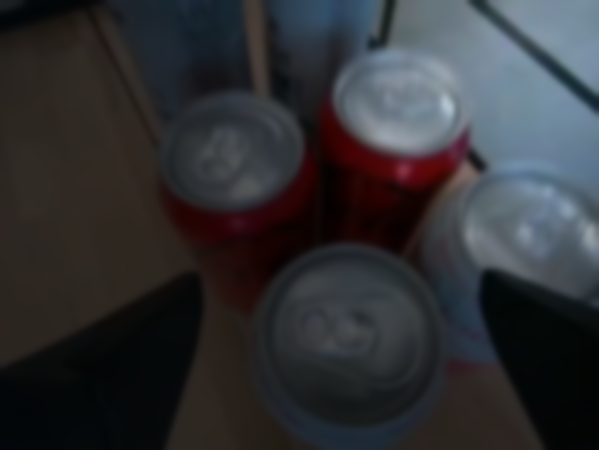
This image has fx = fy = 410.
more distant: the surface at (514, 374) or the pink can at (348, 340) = the pink can at (348, 340)
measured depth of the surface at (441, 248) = 0.146 m
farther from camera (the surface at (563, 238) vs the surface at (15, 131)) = the surface at (15, 131)
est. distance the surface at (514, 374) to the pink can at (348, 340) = 0.044 m
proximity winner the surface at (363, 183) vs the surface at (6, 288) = the surface at (363, 183)
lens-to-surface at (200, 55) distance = 0.176 m
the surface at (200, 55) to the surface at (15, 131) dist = 0.296 m
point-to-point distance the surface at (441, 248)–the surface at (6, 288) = 0.315 m
